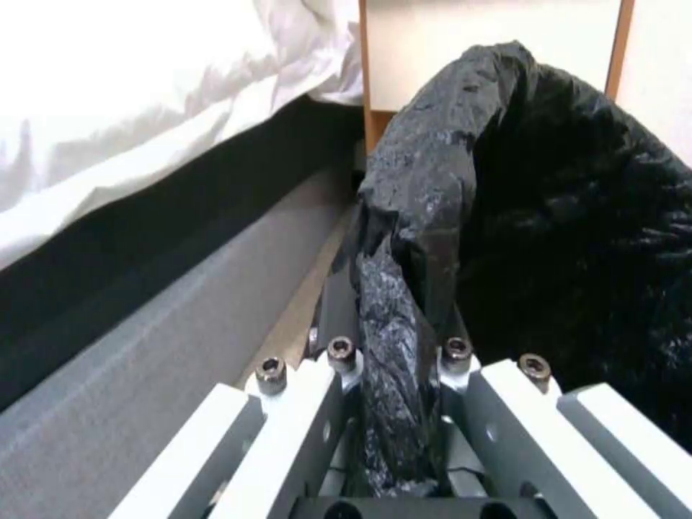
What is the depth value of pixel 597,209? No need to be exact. Looks like 7 in.
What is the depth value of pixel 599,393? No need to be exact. Looks like 3 in.
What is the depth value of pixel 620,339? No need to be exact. Looks like 8 in.
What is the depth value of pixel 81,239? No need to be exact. Looks like 15 in.
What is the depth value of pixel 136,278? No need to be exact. Looks like 17 in.
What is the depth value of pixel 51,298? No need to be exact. Looks like 14 in.
